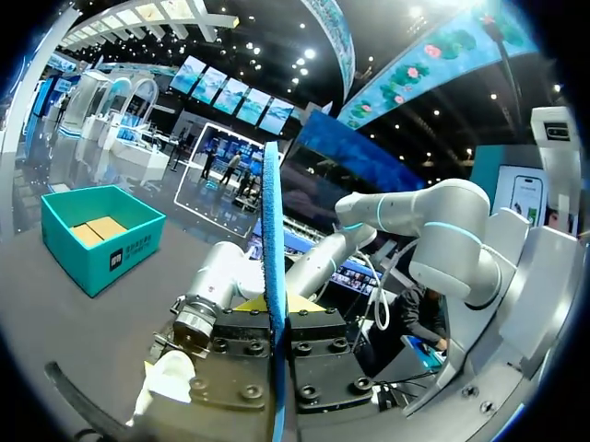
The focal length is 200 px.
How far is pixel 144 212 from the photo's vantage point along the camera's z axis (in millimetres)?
565

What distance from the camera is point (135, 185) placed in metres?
3.174

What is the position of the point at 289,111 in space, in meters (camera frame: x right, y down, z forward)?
(0.017, -3.669, 5.882)

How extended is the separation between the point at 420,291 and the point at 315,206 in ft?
5.328

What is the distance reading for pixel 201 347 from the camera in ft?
0.877

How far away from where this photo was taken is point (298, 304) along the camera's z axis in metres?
0.097

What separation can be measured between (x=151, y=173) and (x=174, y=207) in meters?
1.819

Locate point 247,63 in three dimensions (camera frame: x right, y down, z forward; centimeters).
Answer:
(-134.9, -519.0, 477.9)

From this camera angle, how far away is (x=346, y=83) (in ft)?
13.017

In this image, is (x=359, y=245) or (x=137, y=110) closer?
(x=359, y=245)

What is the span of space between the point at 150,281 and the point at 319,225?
2.157m

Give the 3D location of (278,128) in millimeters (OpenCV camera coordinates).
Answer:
(-321, -3069, 6010)

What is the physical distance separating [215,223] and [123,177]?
2.461 m

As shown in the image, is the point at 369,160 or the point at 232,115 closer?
the point at 369,160

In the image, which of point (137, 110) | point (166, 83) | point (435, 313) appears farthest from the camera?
point (166, 83)

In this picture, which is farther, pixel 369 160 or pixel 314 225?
pixel 314 225

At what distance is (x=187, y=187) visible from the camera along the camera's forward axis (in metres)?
4.804

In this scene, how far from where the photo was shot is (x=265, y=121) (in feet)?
19.351

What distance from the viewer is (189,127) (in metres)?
5.525

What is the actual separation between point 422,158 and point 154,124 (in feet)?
29.133

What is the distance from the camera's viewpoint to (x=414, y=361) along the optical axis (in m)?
0.655

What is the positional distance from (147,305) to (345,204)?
639mm

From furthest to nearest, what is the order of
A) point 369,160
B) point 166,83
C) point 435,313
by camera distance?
point 166,83
point 369,160
point 435,313
